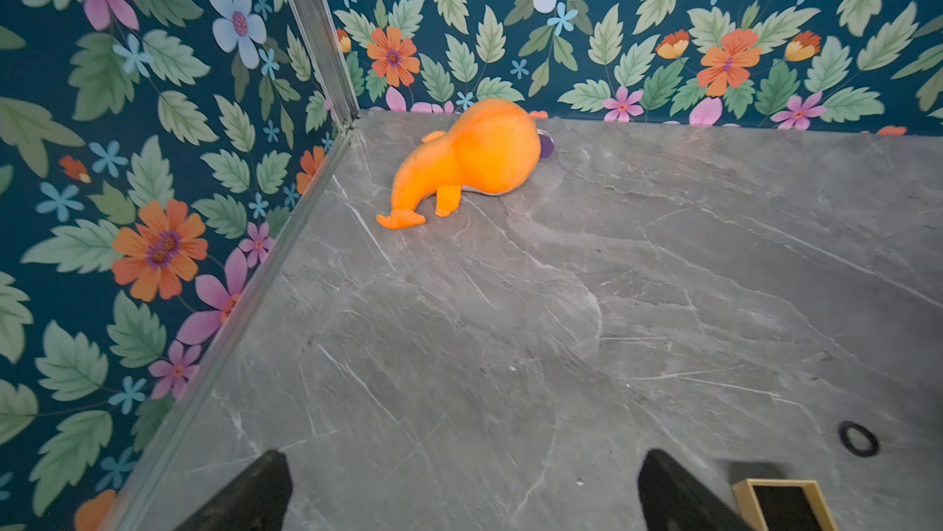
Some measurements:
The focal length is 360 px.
- left or right the orange plush toy: right
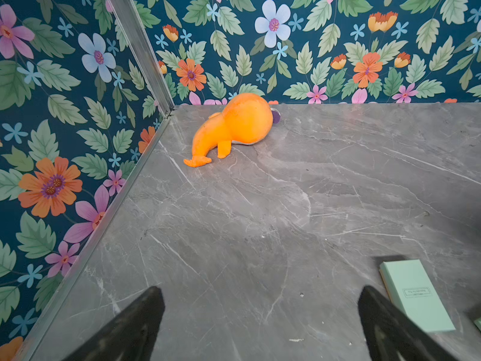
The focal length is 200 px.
- left or right the mint-green box at (411, 290): right
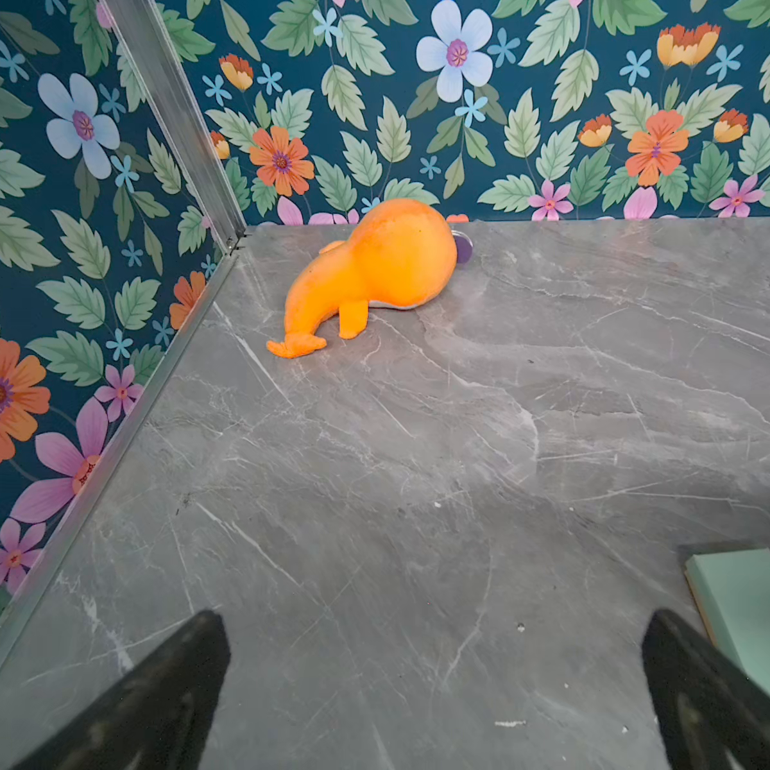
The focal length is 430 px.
- left or right the orange plush toy: left
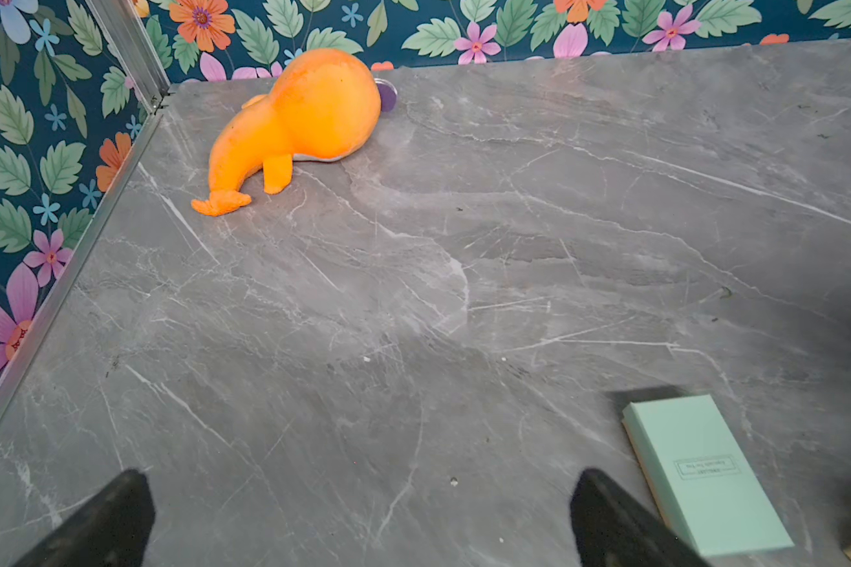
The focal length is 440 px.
- left or right the orange plush toy: left
